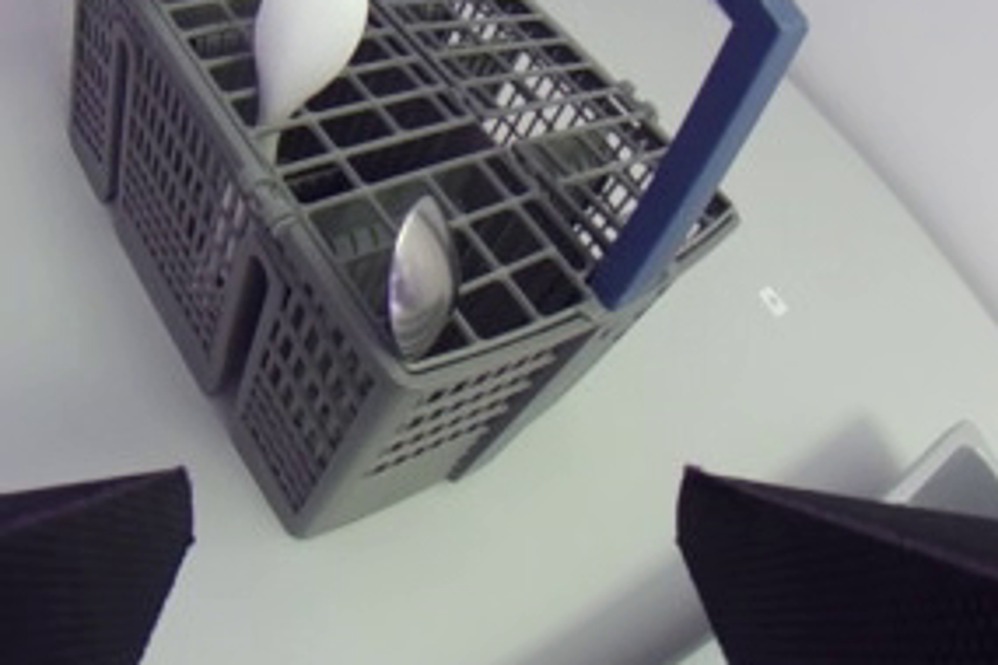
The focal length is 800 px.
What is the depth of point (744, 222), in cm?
47.6
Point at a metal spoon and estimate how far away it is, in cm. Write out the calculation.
Location: (418, 271)
Edge pixels: (421, 197), (421, 355)
Apparent span = 355 - 197 = 158 px
Physical span ~ 3.4 cm
Distance = focal length * physical span / apparent span = 800 * 3.4 / 158 = 17.2 cm
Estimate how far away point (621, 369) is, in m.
0.360
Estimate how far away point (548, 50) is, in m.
0.278
